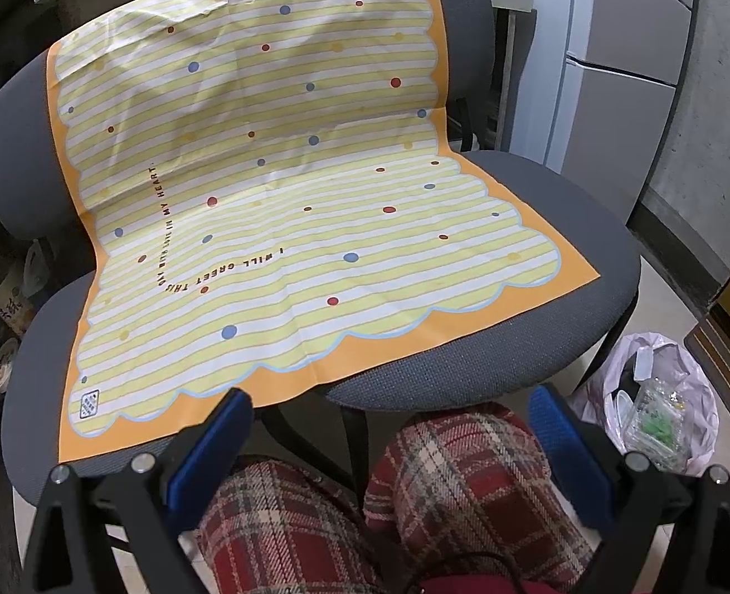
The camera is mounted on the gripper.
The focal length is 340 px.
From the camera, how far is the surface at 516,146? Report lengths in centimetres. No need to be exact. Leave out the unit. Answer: 74
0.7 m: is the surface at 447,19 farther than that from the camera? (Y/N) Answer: N
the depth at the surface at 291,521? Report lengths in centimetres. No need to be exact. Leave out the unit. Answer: 24
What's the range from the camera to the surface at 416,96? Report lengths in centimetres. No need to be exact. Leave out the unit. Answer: 44
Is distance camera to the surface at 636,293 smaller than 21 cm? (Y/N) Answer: N
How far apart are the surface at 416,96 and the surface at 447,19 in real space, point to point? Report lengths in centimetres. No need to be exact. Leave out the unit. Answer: 14
